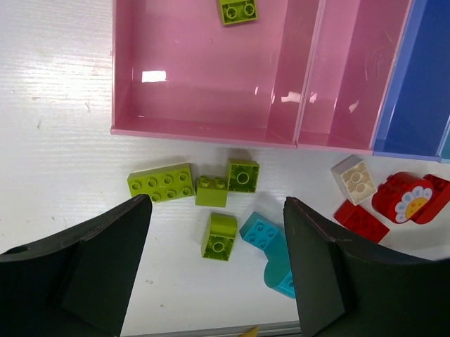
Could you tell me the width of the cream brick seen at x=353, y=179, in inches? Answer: About 1.4 inches, judging by the image.
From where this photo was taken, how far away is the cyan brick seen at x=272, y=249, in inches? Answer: I'd estimate 12.3 inches.
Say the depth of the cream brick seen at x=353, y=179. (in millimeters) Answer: Somewhere near 313 millimeters.
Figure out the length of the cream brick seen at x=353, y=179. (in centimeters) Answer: Somewhere around 5.3 centimeters.
